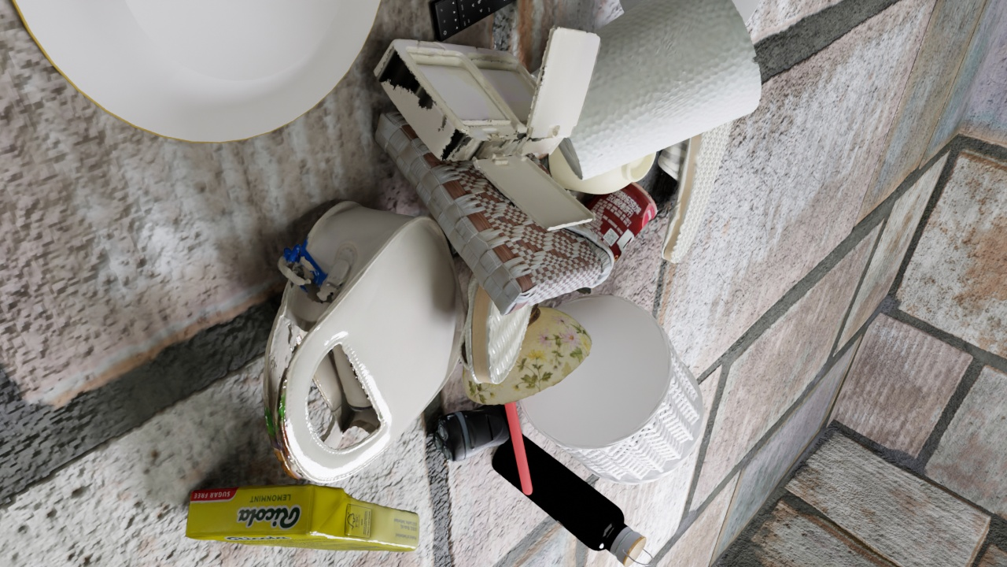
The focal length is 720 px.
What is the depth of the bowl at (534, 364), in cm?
73.9
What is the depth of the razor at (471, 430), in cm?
83.3
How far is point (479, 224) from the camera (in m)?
0.53
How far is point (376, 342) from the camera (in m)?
0.51
